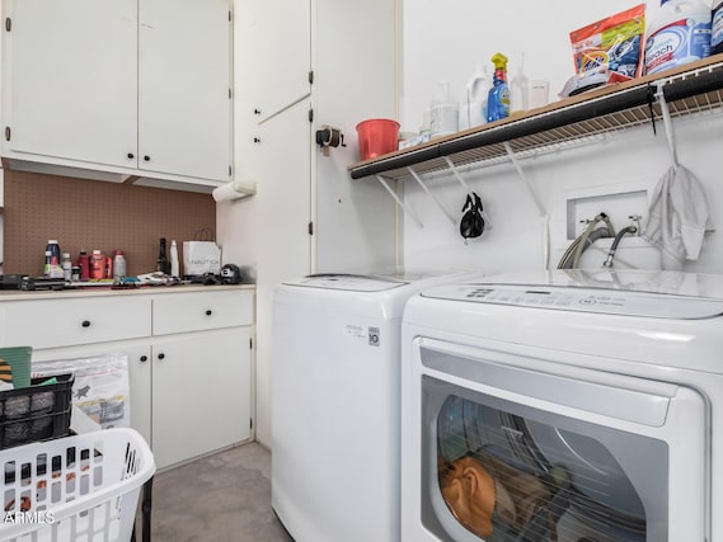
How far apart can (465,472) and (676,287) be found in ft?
2.02

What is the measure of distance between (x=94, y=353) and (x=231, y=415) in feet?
2.65

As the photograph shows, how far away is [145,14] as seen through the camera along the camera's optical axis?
7.30 ft

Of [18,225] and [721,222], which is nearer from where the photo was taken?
[721,222]

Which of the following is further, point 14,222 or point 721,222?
point 14,222

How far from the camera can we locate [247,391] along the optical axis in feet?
7.59

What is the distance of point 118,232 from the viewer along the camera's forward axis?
97.0 inches

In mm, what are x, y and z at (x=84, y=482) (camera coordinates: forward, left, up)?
(1029, 749, -575)

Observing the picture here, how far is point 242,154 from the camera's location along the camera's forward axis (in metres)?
2.49

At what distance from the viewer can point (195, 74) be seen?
242cm

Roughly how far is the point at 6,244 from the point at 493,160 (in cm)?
260

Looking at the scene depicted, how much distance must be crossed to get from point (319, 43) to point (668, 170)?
156cm

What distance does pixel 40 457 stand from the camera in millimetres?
1000

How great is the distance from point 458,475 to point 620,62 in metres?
1.24

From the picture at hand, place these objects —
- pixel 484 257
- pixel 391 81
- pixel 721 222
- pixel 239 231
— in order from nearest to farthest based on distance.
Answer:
pixel 721 222, pixel 484 257, pixel 391 81, pixel 239 231

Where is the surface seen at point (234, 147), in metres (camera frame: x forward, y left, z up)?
(2.57, 0.87, 0.84)

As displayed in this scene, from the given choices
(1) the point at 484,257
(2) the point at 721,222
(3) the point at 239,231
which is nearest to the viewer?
(2) the point at 721,222

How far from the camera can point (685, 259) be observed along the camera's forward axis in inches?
43.7

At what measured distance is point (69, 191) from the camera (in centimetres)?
230

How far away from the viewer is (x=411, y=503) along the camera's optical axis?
37.5 inches

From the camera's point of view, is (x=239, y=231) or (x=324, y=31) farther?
(x=239, y=231)

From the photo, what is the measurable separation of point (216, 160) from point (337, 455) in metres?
2.06

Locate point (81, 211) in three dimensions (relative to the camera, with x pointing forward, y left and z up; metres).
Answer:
(2.34, 1.72, 0.37)
